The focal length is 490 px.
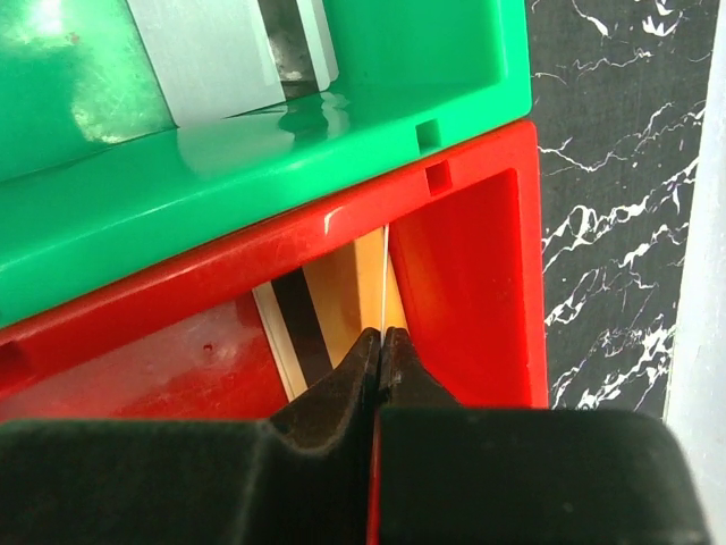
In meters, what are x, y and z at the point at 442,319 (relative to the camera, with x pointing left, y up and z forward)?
(-0.032, -0.019, 0.192)

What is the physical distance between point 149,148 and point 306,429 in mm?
118

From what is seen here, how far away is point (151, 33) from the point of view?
145 millimetres

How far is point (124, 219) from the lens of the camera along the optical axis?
8.5 centimetres

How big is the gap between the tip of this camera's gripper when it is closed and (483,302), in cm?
3.8

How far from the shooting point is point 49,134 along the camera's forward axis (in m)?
0.140

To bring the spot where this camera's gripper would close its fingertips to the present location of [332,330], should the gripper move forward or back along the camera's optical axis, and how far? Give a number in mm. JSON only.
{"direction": "forward", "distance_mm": 53}

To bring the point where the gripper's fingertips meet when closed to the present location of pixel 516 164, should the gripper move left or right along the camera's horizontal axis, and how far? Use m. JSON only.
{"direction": "right", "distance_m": 0.034}

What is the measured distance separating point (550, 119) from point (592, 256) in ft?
0.321

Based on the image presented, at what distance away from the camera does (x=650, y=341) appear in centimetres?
36.5

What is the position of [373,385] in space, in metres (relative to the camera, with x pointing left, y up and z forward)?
(-0.002, -0.023, 0.101)

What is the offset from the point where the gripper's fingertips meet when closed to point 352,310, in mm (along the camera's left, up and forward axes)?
(10, 3, 55)

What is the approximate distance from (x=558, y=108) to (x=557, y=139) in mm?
15

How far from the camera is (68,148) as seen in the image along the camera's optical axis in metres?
0.144

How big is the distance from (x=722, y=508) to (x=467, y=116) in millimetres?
519

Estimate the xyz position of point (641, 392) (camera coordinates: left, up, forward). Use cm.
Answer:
(-23.0, -9.9, 38.3)

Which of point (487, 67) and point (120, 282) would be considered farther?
point (487, 67)

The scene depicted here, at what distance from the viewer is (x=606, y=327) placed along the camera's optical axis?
12.77 inches

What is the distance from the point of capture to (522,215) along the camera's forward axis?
0.133 metres

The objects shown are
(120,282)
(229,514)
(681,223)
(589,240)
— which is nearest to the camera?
(229,514)

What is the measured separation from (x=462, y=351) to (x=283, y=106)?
109mm

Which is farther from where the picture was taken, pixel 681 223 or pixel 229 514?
pixel 681 223

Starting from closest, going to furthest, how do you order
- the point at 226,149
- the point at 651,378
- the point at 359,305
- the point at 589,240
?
the point at 226,149 < the point at 359,305 < the point at 589,240 < the point at 651,378

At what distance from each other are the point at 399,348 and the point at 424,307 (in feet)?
0.277

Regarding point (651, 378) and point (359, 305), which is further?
point (651, 378)

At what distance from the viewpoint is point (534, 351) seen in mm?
156

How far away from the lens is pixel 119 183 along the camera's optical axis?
4.17 inches
